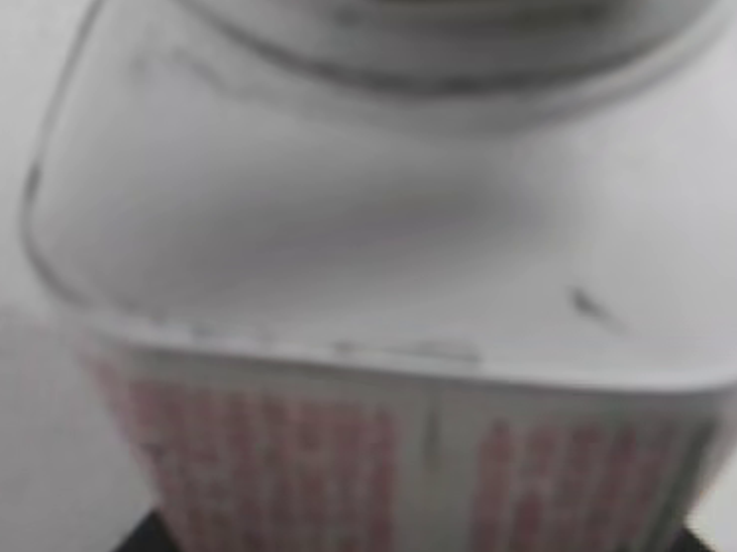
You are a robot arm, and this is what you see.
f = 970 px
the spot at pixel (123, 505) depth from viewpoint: 5.2 inches
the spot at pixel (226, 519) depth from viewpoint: 3.2 inches
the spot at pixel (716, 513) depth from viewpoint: 5.4 inches
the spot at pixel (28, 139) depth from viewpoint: 6.8 inches
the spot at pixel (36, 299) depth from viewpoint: 6.0 inches
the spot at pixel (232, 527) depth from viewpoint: 3.2 inches
